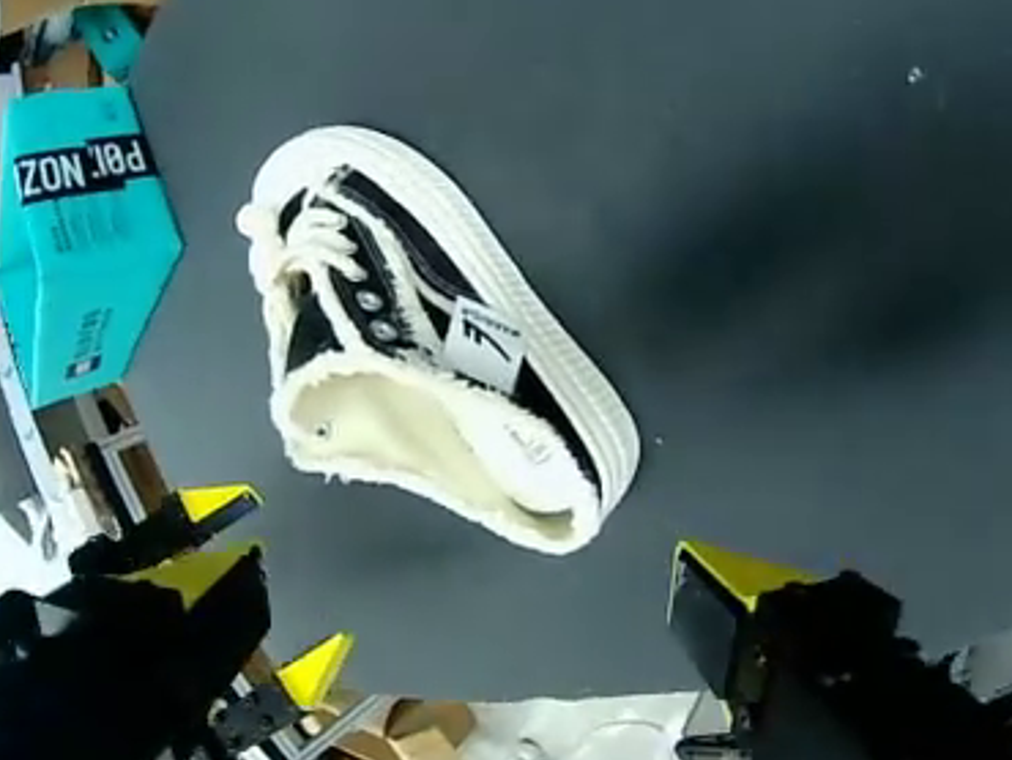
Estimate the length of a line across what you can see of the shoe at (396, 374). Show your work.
Real span ≈ 14.1 cm
Edge pixels: (289, 457), (523, 276)
Span in pixels = √((523 - 289)² + (457 - 276)²) = 296 px
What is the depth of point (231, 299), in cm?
45.8
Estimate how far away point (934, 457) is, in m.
0.173
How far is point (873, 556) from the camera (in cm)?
19.7
